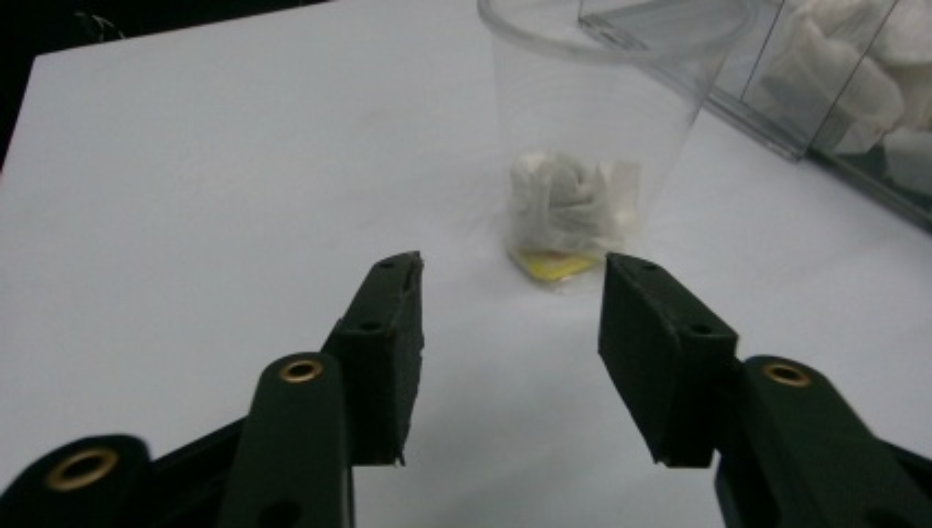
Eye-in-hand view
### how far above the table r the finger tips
5.3 centimeters.

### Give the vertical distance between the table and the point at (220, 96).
0.0 centimeters.

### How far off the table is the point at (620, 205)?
3.0 centimeters.

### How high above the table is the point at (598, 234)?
1.8 centimeters.

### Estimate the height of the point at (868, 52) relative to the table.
5.3 centimeters.

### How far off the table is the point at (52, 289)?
0.0 centimeters.

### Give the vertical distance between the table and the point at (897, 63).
5.2 centimeters.

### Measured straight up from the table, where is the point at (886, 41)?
5.7 centimeters.

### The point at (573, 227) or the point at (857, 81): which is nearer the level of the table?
The point at (573, 227).

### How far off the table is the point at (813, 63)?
4.3 centimeters.

